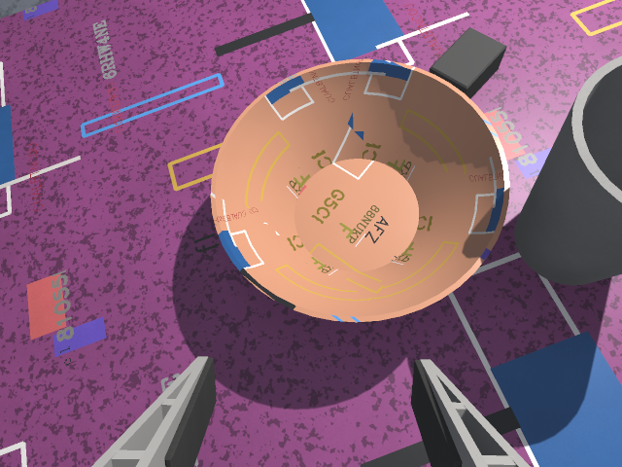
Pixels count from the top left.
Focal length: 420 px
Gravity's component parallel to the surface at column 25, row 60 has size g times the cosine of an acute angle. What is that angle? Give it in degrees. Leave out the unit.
90

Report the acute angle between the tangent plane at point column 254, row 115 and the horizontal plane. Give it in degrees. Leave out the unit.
62

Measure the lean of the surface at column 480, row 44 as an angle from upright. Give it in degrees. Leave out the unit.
90

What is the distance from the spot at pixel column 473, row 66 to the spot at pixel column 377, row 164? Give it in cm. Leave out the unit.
7.6

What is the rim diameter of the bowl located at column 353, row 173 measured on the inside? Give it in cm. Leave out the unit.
12.3

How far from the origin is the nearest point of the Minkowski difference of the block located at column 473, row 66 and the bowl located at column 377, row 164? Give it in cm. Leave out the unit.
3.8

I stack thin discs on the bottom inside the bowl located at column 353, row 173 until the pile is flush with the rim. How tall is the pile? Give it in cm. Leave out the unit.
4.0

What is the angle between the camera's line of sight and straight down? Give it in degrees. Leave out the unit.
23

